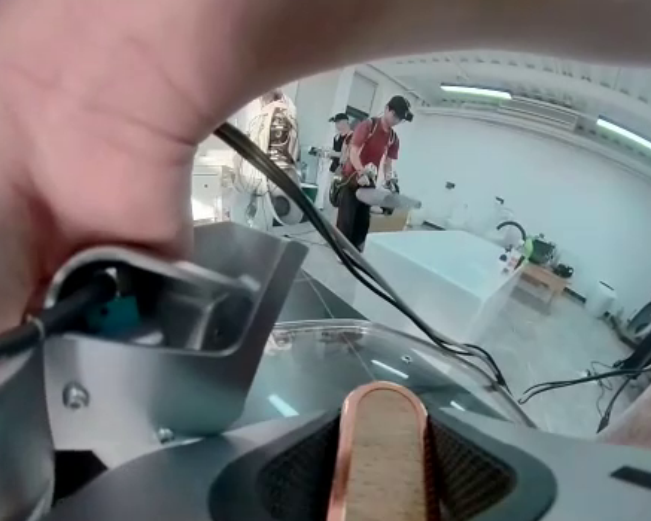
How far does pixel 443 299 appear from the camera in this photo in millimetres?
882

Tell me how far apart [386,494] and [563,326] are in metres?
2.96

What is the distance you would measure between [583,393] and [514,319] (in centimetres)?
91.9

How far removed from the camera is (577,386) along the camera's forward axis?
81.6 cm

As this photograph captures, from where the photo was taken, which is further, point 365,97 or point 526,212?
point 365,97

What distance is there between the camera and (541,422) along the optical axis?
67.0cm

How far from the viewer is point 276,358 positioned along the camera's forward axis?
0.18 metres

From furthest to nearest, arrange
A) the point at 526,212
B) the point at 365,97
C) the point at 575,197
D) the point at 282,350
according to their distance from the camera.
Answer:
the point at 365,97 → the point at 526,212 → the point at 575,197 → the point at 282,350

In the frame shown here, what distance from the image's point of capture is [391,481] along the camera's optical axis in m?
0.05

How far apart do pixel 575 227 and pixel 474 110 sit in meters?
2.76

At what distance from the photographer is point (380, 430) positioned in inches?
2.77

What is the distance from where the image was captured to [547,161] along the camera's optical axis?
2517 millimetres

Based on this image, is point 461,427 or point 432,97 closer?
point 461,427

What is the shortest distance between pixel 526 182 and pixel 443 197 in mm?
1703

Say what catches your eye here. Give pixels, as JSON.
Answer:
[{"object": "glass dome", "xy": [356, 355]}]

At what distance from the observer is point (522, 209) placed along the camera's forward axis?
2985mm

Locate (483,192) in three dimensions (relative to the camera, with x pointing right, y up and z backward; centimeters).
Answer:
(288.9, 142.0, -357.0)

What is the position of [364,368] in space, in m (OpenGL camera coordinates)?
(0.030, -0.090, -0.171)
